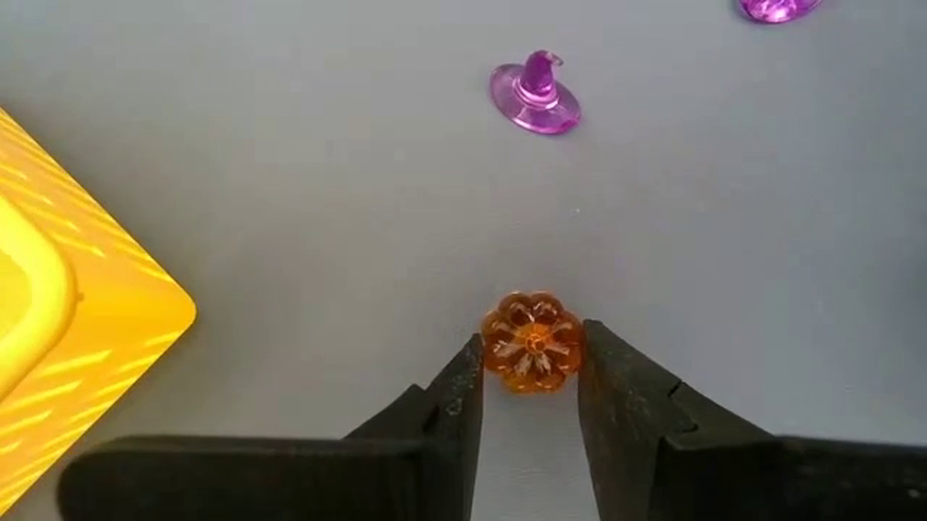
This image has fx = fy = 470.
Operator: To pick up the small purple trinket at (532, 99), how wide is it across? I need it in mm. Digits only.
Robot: 16
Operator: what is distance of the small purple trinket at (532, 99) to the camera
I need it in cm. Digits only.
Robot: 11.6
